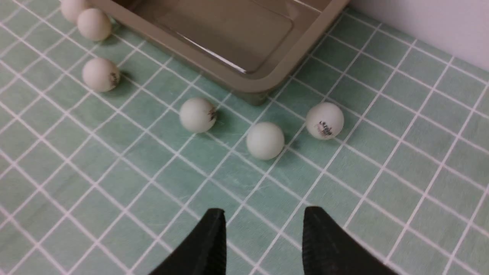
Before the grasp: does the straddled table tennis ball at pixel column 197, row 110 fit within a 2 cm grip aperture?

no

